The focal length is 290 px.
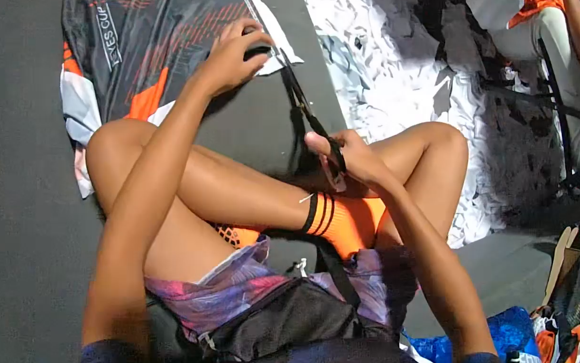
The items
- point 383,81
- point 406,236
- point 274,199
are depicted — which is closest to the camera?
point 406,236

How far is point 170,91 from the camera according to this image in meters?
0.45

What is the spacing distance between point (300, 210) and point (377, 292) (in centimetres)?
18.0

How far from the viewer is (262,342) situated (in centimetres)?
35.5

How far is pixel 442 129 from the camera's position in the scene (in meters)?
0.46

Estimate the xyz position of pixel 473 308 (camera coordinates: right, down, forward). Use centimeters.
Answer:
(23.9, 16.0, 29.5)

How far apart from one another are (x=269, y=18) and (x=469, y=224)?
90.7 cm

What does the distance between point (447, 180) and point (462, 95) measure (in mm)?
653

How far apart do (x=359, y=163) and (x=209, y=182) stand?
0.672ft

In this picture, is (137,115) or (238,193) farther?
(137,115)

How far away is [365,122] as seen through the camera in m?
0.82

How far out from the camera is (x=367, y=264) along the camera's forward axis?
429 millimetres

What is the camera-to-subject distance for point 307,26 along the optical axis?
0.49m

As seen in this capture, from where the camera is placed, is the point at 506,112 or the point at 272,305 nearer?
the point at 272,305

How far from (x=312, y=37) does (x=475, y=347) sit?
1.841ft

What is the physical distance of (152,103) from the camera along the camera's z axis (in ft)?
1.47

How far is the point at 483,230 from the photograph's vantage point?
87.8 centimetres

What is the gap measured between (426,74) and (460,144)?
21.58 inches

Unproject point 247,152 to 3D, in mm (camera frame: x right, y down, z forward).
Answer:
(-70, -47, 481)

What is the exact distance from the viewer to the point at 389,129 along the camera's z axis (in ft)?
2.70

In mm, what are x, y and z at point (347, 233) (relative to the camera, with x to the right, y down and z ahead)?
(92, 81, 451)

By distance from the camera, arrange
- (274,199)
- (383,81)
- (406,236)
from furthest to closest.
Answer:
(383,81) > (274,199) > (406,236)

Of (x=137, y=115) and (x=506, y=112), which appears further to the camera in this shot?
(x=506, y=112)
